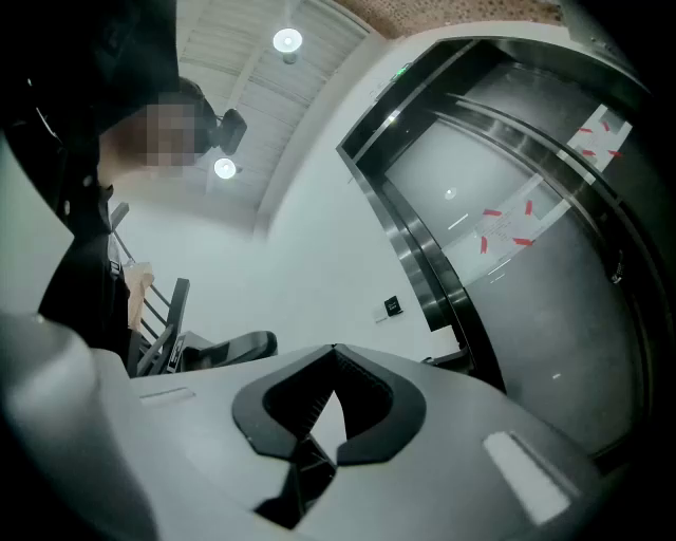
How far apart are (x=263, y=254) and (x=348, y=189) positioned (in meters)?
3.184

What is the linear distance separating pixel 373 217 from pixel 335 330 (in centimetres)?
88.9

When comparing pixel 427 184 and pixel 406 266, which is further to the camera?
pixel 427 184

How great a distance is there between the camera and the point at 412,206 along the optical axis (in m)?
1.060

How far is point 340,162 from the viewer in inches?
70.64

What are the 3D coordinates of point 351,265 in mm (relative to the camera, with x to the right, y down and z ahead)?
(101, -24, 1194)

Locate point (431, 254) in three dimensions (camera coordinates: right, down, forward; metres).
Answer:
(0.563, -0.089, 0.877)

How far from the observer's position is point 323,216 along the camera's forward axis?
1758 millimetres

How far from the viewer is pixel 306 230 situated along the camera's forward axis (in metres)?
2.025

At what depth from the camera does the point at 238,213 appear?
13.774ft

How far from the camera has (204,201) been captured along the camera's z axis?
3.681 metres

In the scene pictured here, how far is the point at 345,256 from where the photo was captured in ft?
4.152

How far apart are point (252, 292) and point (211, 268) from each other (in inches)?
43.00

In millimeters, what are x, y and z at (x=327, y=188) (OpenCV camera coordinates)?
(-121, -1000, 1862)

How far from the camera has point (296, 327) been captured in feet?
5.479

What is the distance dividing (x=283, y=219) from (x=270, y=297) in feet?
5.296

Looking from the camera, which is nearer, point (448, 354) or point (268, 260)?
point (448, 354)

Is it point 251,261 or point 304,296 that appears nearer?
point 304,296

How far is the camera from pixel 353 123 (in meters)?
1.903

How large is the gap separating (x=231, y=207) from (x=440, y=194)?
5.279 metres

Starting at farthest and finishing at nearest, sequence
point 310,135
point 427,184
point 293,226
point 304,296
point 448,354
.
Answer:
point 310,135 → point 293,226 → point 304,296 → point 427,184 → point 448,354

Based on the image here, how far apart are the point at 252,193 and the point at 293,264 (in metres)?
3.816

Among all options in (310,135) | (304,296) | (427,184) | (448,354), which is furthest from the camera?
(310,135)
